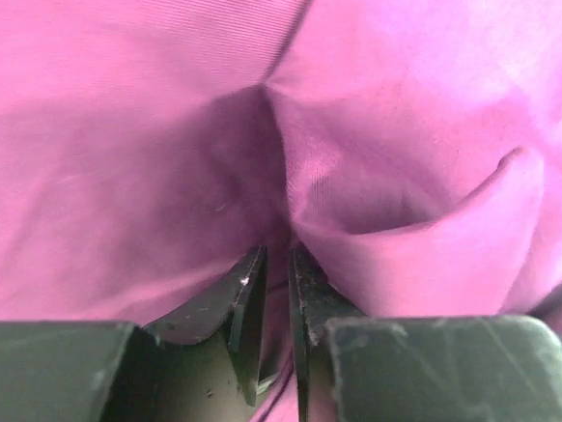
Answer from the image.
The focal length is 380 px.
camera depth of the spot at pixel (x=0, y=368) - 3.2 centimeters.
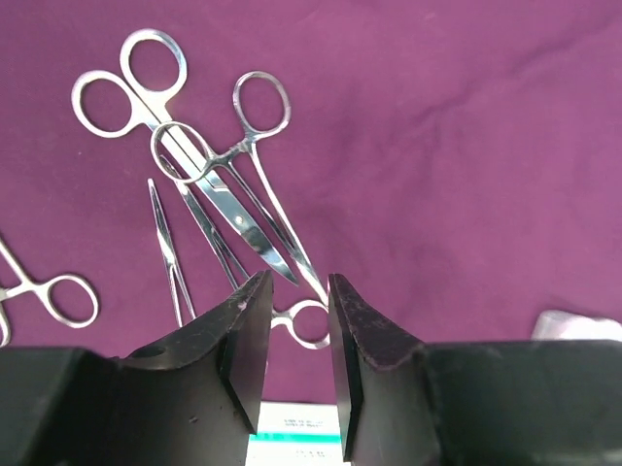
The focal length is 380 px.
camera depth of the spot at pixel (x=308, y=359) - 21.2 centimeters.
